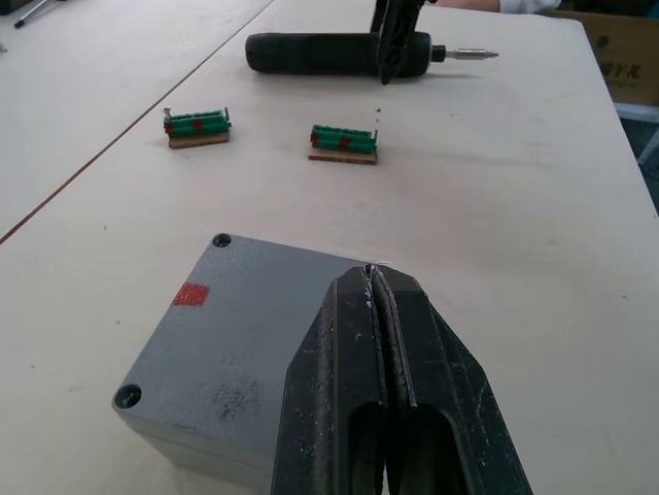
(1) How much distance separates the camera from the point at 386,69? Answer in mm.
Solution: Estimated at 357 millimeters.
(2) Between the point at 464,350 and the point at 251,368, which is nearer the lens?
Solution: The point at 464,350, it seems.
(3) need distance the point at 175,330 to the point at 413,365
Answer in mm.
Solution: I get 97 millimeters.
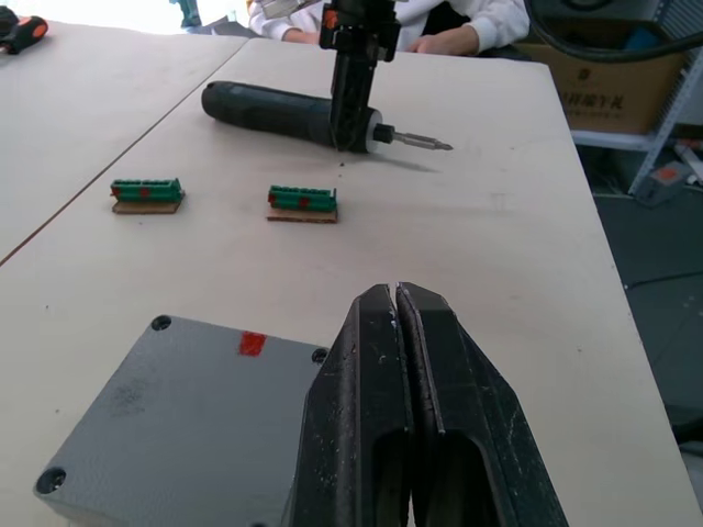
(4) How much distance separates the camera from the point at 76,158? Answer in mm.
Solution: Estimated at 358 millimeters.
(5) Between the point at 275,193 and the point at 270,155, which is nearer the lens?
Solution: The point at 275,193, it seems.
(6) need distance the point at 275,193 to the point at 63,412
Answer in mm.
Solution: I get 177 millimeters.
